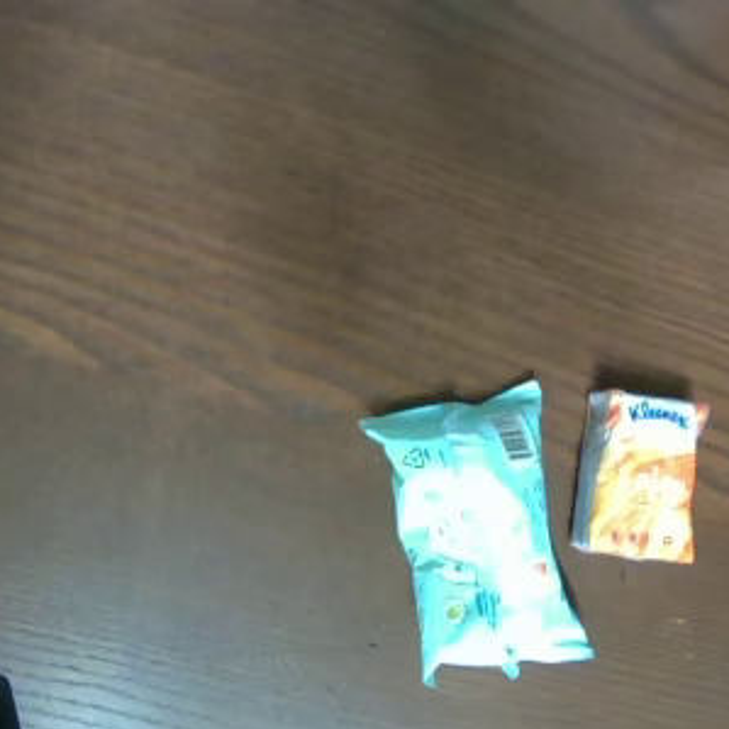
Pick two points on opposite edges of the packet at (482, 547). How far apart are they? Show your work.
Real span ~ 12.0 cm
Edge pixels: (450, 405), (512, 676)
Apparent span = sqrt((512 - 450)**2 + (676 - 405)**2) = 278 px
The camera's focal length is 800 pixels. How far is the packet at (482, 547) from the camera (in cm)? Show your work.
Depth = focal length * real span / apparent span = 800 * 12.0 / 278 = 34.5 cm
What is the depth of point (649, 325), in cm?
38.9
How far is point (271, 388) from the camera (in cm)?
35.5
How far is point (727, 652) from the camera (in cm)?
38.8
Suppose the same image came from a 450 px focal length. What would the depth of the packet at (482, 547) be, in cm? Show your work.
Depth = focal length * real span / apparent span = 450 * 12.0 / 278 = 19.4 cm
